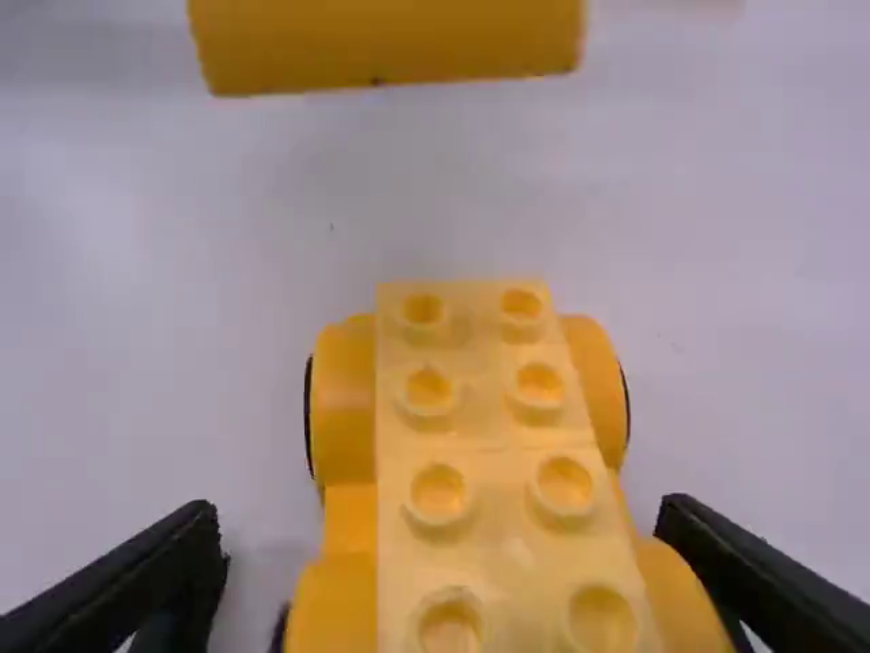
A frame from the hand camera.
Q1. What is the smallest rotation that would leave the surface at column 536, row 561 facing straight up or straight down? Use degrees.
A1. Approx. 5°

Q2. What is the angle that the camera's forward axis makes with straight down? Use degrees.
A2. Approx. 44°

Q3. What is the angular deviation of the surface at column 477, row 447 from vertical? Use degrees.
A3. Approx. 88°

